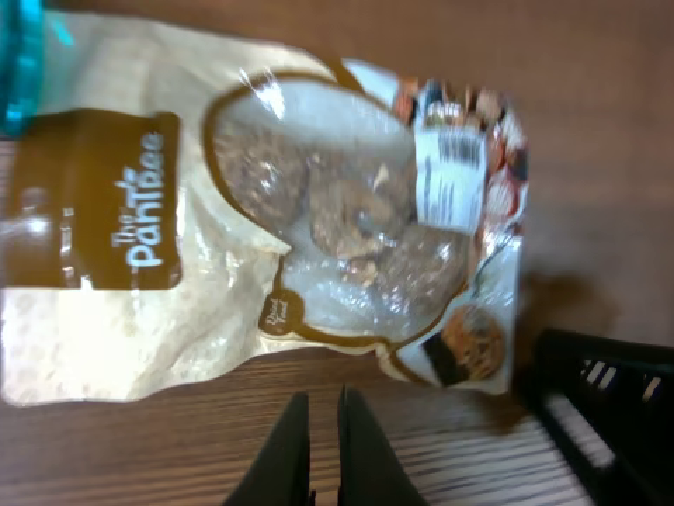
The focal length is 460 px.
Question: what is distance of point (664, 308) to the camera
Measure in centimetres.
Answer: Approximately 30.2 cm.

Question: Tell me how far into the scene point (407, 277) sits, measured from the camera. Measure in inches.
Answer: Point (407, 277) sits about 9.4 in away.

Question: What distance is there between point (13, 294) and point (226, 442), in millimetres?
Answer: That's roughly 113 mm.

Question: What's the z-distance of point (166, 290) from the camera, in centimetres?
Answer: Approximately 18.7 cm.

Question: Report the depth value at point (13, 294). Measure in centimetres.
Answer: About 17.2 cm from the camera.

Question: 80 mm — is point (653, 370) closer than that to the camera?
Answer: no

